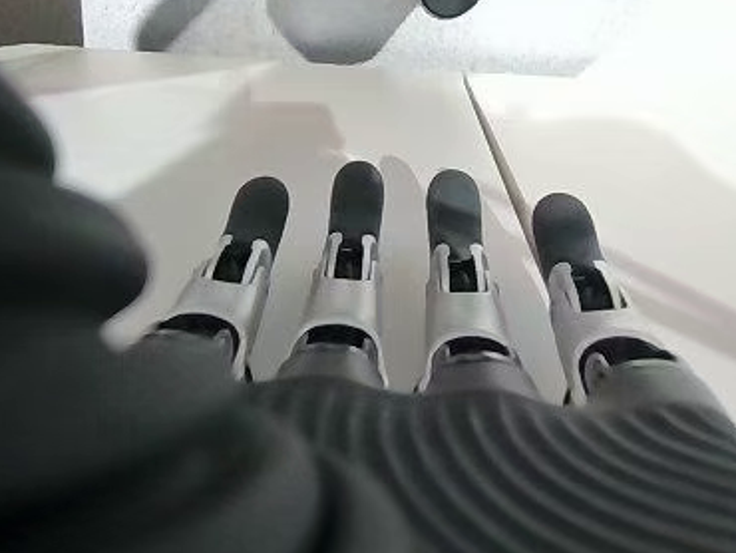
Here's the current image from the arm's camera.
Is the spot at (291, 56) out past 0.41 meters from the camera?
yes

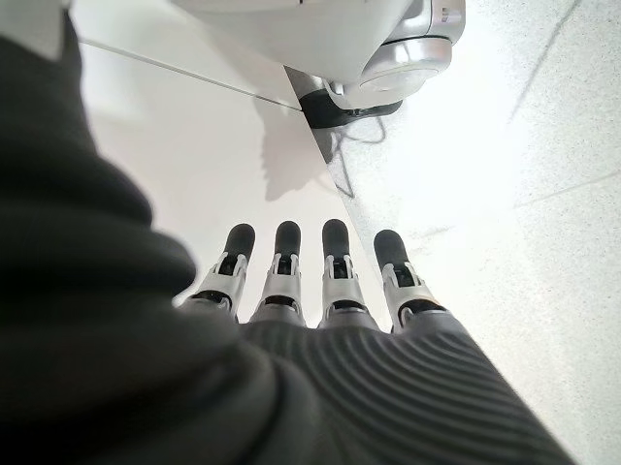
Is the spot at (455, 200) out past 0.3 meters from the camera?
yes

